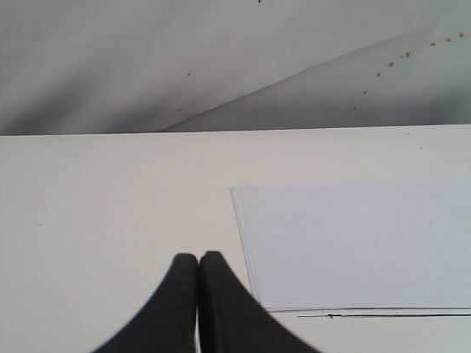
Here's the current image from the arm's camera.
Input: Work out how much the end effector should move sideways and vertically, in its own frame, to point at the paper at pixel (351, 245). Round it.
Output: 16 centimeters to the right, 14 centimeters down.
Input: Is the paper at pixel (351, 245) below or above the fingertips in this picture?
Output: Above.
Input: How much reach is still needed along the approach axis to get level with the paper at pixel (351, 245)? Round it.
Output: 30 centimeters.
